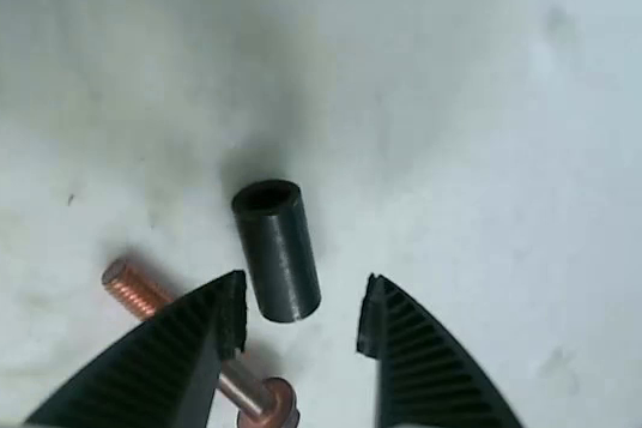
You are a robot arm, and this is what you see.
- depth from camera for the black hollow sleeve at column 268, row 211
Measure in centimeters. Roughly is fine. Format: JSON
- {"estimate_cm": 16}
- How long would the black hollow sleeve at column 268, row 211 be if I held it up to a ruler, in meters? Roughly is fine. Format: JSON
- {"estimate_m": 0.05}
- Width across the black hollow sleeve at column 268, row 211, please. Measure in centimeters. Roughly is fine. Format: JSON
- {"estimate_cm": 2}
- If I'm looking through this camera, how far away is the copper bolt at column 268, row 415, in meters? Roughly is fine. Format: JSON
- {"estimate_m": 0.19}
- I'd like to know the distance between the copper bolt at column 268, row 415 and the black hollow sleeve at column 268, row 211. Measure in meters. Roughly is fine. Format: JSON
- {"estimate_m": 0.08}
